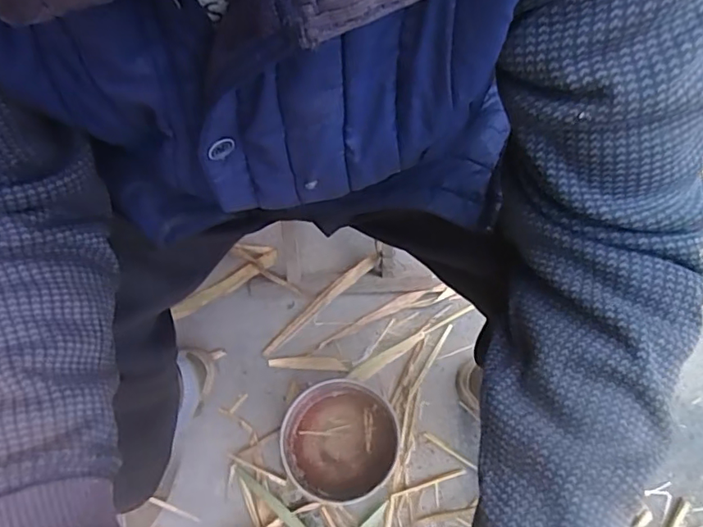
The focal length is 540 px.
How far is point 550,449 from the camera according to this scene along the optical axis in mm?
263

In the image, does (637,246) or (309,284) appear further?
(309,284)

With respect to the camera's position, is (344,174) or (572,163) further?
(344,174)

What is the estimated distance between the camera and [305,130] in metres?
0.266

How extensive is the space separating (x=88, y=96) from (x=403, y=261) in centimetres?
65.5

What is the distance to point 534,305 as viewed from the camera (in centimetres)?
30.9

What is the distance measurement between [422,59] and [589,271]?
141mm

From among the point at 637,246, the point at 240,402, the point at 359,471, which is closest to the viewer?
the point at 637,246

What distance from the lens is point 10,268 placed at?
31.4cm

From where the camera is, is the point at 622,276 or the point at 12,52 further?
the point at 622,276

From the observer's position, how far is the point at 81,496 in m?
0.274

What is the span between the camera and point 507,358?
1.053 feet

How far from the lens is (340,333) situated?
862 millimetres

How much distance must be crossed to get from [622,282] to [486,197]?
161 mm

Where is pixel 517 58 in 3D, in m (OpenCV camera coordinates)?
(0.075, -0.092, 0.242)

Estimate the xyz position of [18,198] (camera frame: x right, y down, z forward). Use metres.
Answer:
(-0.192, -0.037, 0.318)

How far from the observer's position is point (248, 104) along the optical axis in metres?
0.265

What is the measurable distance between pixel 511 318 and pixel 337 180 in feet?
0.444

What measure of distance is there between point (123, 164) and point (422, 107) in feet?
0.836

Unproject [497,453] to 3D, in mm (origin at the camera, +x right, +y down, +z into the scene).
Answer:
(79, 103, 286)

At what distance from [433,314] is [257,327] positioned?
0.289 m

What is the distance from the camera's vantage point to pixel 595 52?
22.2 cm

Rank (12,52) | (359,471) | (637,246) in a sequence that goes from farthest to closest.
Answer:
(359,471)
(637,246)
(12,52)
